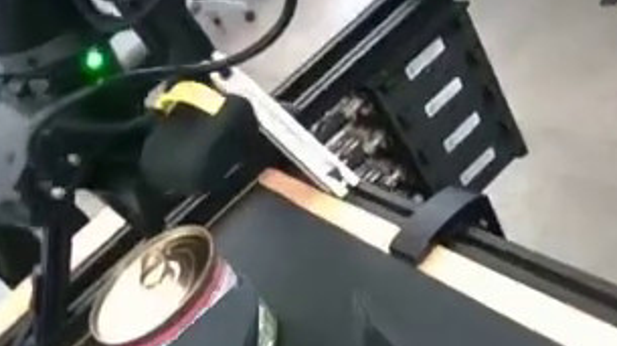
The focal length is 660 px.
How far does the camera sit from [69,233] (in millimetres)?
486

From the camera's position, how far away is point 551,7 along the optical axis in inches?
80.48

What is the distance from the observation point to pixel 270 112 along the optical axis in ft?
1.563

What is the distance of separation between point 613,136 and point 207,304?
136.8 centimetres

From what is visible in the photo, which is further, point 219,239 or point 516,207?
point 516,207

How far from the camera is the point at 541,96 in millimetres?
1740

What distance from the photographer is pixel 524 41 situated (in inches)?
77.63

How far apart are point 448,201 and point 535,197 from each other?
3.811ft

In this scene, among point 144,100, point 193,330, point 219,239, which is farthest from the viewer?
point 219,239

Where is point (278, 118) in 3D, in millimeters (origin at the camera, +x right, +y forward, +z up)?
(-23, 474, 39)

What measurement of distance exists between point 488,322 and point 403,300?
52mm

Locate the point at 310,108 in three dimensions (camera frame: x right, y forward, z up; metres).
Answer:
(0.000, 0.551, 0.053)

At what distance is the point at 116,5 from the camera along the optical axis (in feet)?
1.076

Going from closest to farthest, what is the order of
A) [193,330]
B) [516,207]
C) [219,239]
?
[193,330], [219,239], [516,207]

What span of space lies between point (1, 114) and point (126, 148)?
6.7 centimetres

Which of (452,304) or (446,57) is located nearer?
(452,304)

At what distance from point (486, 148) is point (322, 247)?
0.271m

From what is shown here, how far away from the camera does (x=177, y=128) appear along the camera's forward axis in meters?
0.329

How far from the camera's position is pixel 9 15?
0.997 feet

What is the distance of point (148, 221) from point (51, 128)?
112 mm

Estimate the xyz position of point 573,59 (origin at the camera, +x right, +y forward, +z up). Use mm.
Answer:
(680, 1782, 291)

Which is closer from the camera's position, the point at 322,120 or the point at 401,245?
the point at 401,245

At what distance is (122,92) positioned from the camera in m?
0.347
